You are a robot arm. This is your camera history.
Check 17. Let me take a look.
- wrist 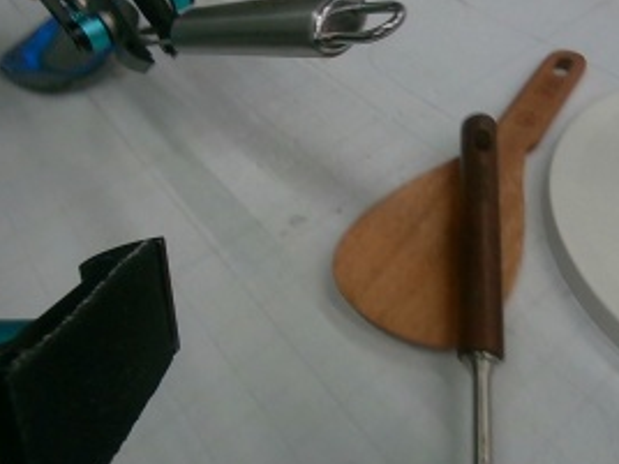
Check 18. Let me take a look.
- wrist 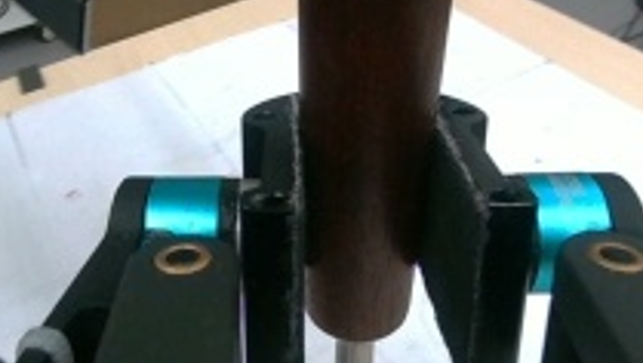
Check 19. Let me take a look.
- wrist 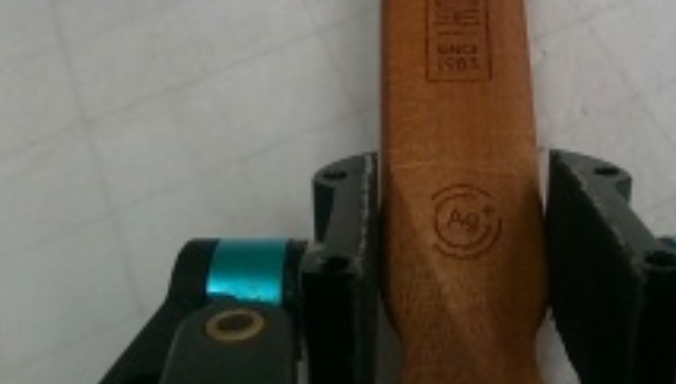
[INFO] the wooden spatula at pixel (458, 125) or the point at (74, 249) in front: The wooden spatula at pixel (458, 125)
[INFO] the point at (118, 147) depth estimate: 13.1 cm
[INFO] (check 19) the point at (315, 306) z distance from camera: 7.0 cm
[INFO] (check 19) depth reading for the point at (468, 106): 9.8 cm
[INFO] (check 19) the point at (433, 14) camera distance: 10.4 cm
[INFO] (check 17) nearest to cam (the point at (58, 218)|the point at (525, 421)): The point at (525, 421)
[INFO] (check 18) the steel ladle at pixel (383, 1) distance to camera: 7.7 cm
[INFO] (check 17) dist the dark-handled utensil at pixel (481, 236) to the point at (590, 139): 9.5 cm
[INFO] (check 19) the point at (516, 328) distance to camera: 8.5 cm
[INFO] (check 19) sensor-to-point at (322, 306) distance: 7.0 cm
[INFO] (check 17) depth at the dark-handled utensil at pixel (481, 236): 19.6 cm
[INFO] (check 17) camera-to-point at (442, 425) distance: 17.7 cm
